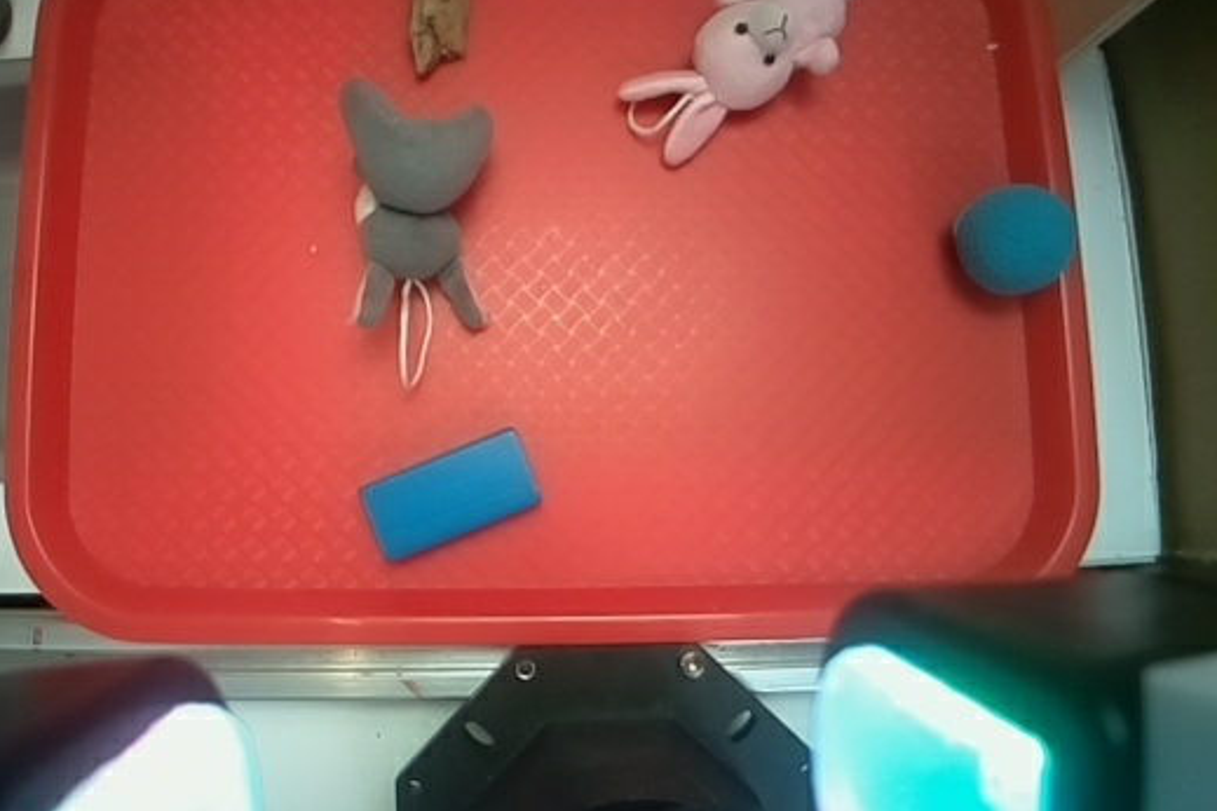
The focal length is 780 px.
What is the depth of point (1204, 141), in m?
0.29
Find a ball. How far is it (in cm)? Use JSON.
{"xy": [1014, 240], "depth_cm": 28.8}
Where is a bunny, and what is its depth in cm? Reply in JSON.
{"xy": [751, 41], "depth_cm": 29.3}
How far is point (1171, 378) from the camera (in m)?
0.32
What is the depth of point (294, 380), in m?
0.30
